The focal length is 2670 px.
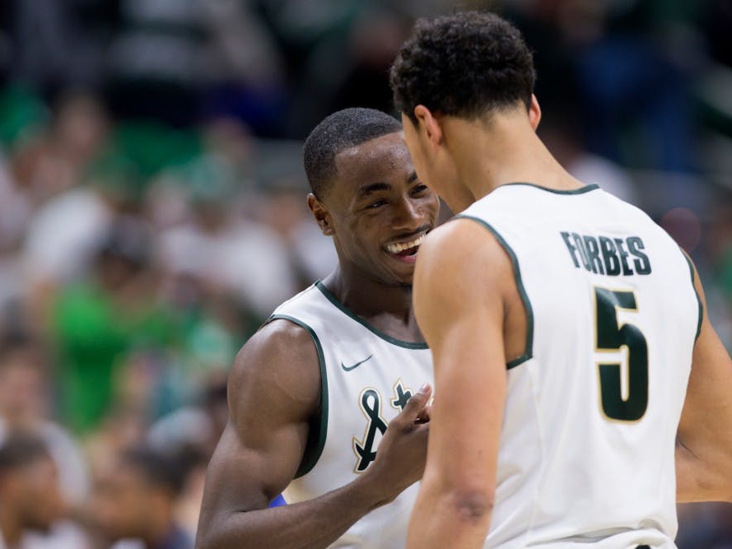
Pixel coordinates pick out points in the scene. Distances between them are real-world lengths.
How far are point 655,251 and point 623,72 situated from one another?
1680cm

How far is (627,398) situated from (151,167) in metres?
18.7

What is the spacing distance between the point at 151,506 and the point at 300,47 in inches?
523

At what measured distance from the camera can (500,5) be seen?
1736cm

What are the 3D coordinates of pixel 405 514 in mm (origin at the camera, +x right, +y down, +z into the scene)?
(111, 678, 7512)

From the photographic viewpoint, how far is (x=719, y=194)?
23.6m

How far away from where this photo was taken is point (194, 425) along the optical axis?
17.5 m

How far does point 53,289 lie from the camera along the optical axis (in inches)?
780

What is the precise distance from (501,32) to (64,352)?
13.5 metres

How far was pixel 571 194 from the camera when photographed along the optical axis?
6446mm

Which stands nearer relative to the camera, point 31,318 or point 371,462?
point 371,462

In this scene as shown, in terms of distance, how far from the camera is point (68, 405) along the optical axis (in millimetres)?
19621

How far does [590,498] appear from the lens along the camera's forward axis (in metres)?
6.08

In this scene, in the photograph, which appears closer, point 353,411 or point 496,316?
point 496,316

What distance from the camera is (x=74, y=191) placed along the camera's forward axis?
21.8 metres

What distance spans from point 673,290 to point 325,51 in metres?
18.9

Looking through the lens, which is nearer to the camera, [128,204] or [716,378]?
[716,378]

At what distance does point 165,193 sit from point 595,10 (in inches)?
170

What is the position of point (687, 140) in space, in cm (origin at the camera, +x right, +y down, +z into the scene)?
(292, -122, 2421)

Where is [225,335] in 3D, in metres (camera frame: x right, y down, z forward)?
(-1.07, 0.46, 20.22)

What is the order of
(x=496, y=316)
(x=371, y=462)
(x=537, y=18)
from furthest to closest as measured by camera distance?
(x=537, y=18) > (x=371, y=462) > (x=496, y=316)

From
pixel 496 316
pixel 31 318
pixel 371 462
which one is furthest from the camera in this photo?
pixel 31 318

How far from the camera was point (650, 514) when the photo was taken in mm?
6290
